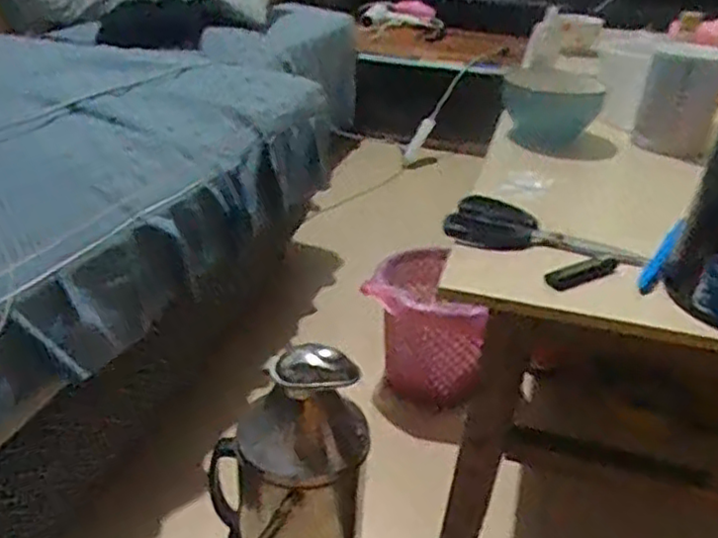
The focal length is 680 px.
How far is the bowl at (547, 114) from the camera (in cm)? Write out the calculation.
Opposite edges: (501, 100), (604, 100)
Physical size parallel to the image plane ≈ 14.6 cm
Size in the image = 604 - 501 = 103 px
Depth = focal length · physical size / size in the image = 680 · 14.6 / 103 = 96.4 cm
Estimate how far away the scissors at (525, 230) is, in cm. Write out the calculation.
Opposite edges: (449, 213), (646, 264)
Physical size parallel to the image plane ≈ 20.1 cm
Size in the image = √((646 - 449)² + (264 - 213)²) = 203 px
Depth = focal length · physical size / size in the image = 680 · 20.1 / 203 = 67.3 cm
